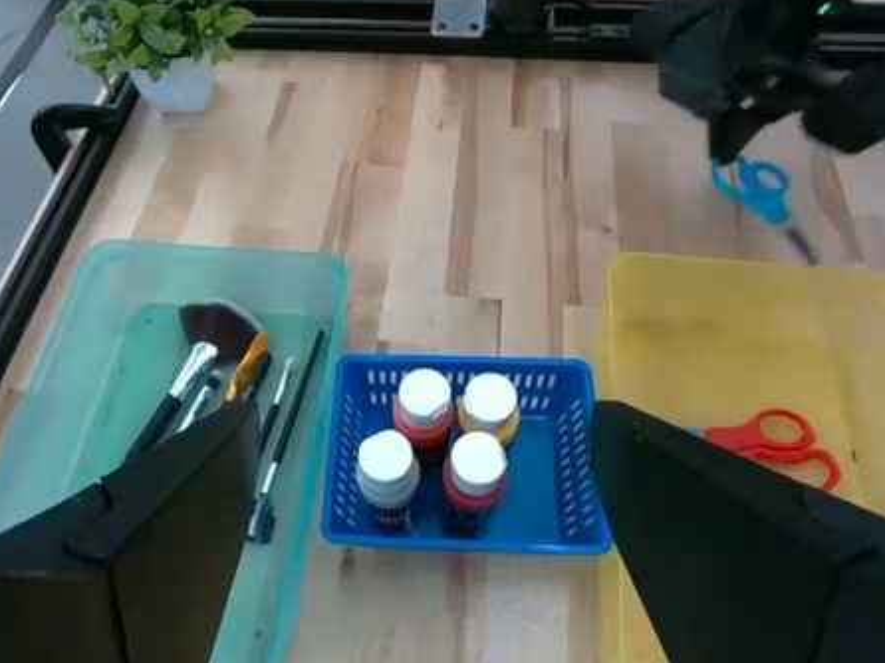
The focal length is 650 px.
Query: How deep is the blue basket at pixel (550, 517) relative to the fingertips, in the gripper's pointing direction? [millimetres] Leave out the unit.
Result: 232
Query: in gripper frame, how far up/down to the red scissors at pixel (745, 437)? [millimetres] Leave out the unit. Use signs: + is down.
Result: 155
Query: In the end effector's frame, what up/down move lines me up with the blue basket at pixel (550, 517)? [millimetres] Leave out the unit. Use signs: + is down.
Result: 196
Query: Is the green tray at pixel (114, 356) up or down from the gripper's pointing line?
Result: down
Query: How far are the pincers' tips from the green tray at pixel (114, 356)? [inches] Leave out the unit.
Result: 16.5
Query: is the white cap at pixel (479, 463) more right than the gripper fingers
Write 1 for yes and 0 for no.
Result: 1
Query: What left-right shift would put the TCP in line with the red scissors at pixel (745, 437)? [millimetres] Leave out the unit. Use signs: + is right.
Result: 226
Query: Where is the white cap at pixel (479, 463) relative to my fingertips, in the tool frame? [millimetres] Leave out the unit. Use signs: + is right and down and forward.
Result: 43, 120, 173
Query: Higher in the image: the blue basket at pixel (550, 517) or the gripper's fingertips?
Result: the gripper's fingertips
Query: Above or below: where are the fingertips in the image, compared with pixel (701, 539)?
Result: above
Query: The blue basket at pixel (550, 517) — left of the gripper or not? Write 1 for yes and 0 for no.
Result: 0
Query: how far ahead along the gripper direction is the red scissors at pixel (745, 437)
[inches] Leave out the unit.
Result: 10.1
